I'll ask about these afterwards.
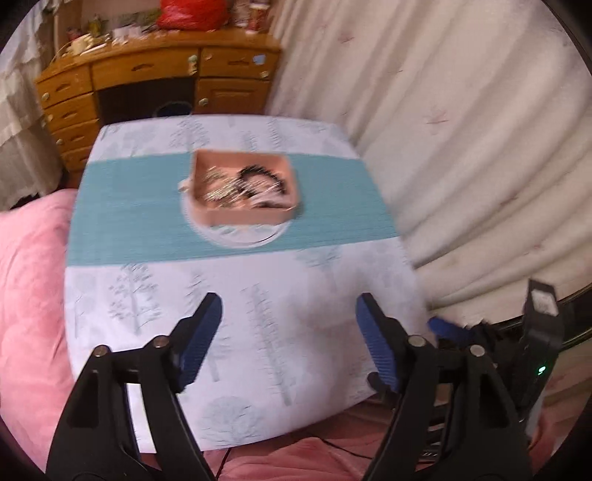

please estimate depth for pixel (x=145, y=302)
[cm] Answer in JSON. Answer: {"answer_cm": 27.9}
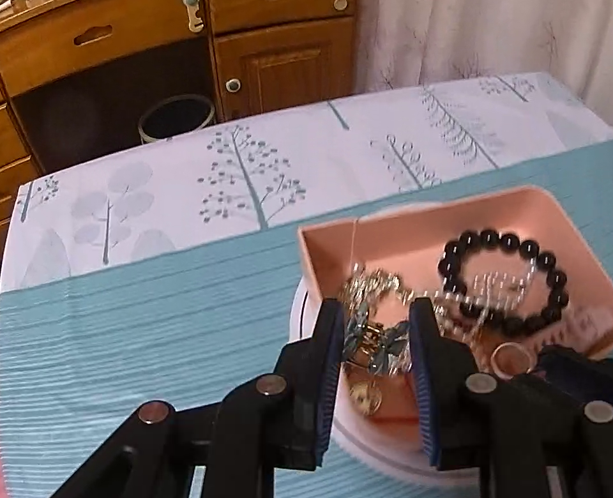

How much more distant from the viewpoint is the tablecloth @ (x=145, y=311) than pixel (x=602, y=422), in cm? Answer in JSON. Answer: {"answer_cm": 20.9}
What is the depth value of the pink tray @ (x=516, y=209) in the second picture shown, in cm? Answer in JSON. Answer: {"answer_cm": 26.6}
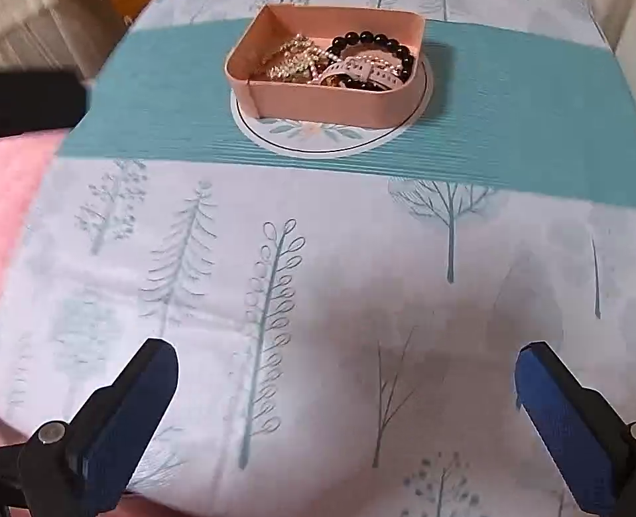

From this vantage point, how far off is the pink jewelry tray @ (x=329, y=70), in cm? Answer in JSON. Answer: {"answer_cm": 36.8}
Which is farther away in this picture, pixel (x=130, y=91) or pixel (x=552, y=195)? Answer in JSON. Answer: {"answer": "pixel (x=130, y=91)"}
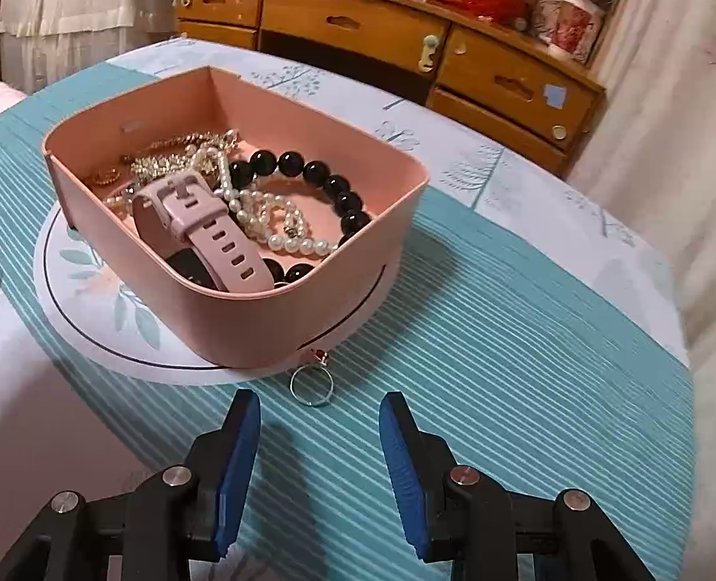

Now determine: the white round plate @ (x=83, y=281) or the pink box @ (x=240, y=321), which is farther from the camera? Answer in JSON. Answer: {"answer": "white round plate"}
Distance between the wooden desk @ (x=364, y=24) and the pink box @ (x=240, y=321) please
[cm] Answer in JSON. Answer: {"answer_cm": 96.0}
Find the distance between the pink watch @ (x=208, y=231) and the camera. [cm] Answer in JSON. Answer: {"answer_cm": 12.9}
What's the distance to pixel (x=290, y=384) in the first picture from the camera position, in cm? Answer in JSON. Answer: {"answer_cm": 28.8}
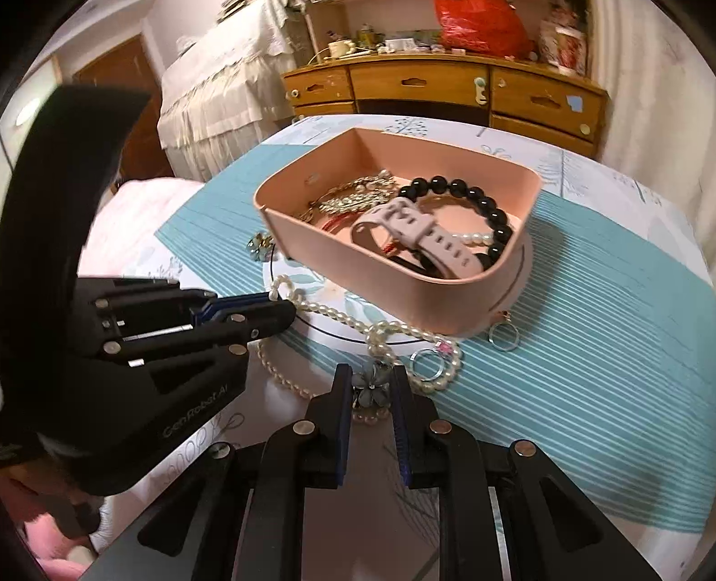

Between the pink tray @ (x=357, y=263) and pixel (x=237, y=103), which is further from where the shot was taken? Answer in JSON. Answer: {"answer": "pixel (x=237, y=103)"}
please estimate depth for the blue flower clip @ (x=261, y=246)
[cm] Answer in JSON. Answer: {"answer_cm": 20.1}
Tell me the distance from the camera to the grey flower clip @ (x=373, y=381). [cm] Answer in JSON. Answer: {"answer_cm": 12.8}
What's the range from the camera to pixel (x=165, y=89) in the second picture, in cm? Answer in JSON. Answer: {"answer_cm": 89.5}
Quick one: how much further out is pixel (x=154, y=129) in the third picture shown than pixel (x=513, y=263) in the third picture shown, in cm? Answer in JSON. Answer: {"answer_cm": 11.6}
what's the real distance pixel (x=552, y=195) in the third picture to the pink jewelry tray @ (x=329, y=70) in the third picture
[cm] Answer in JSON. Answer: {"answer_cm": 24.1}
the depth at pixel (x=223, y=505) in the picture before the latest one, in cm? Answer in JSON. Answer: {"answer_cm": 6.5}
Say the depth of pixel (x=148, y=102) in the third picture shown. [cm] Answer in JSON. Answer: {"answer_cm": 41.6}
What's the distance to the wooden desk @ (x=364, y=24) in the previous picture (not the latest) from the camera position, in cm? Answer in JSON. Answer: {"answer_cm": 79.2}
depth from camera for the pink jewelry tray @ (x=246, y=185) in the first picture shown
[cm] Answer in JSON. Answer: {"answer_cm": 41.1}
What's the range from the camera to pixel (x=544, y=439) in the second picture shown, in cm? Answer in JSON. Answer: {"answer_cm": 6.0}
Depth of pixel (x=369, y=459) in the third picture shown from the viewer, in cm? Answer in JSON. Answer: {"answer_cm": 24.3}
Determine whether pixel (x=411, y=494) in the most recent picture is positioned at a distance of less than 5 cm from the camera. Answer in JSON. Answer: {"answer": false}
